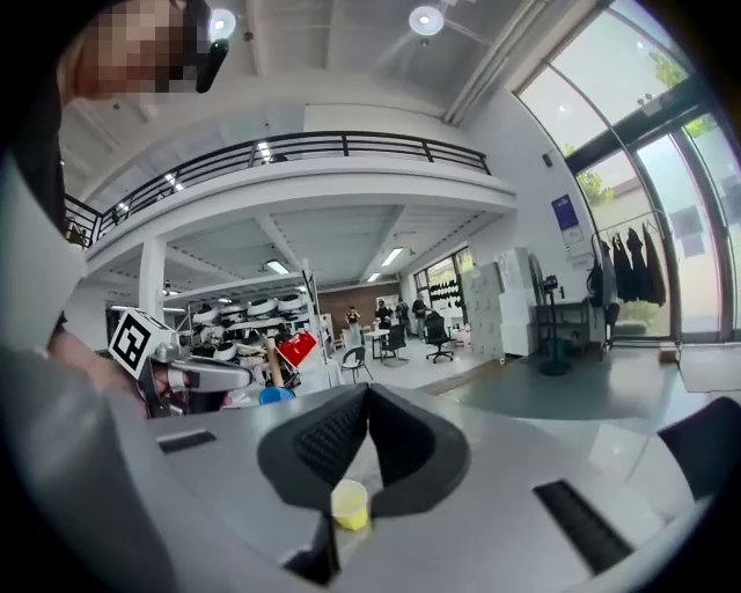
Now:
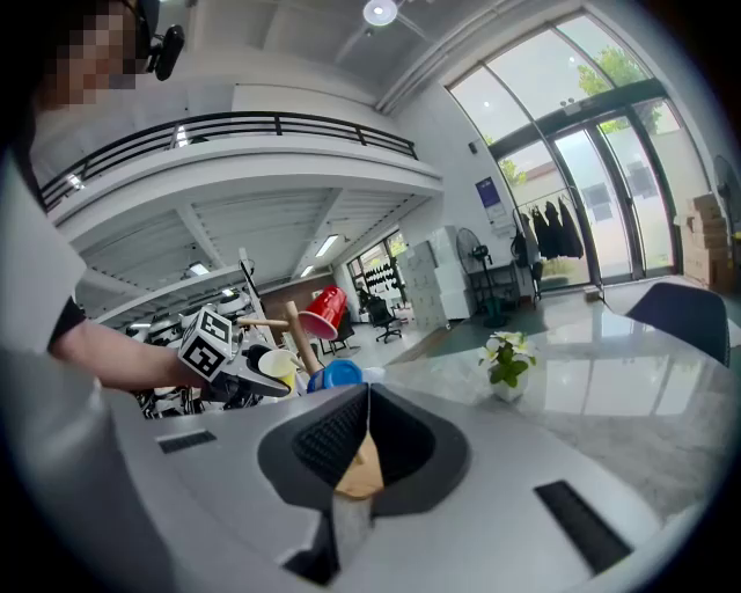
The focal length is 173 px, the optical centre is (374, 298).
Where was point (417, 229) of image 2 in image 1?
[487, 248]
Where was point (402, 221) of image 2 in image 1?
[472, 238]
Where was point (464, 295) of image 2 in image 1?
[527, 330]
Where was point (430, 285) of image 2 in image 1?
[492, 311]
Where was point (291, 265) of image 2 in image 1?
[359, 270]
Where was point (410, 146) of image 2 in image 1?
[481, 158]
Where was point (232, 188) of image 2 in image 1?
[301, 204]
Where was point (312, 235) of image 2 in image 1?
[379, 245]
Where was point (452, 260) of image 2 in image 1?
[519, 286]
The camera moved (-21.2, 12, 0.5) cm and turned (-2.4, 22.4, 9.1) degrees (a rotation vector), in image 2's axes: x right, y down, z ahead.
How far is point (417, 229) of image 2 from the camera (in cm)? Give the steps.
Match in image 1: (487, 248)
Lens distortion: too large to triangulate
Depth by eye ≈ 370.8 cm
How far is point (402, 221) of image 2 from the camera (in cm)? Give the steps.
Match in image 1: (472, 238)
Lens distortion: too large to triangulate
Depth by eye ≈ 394.6 cm
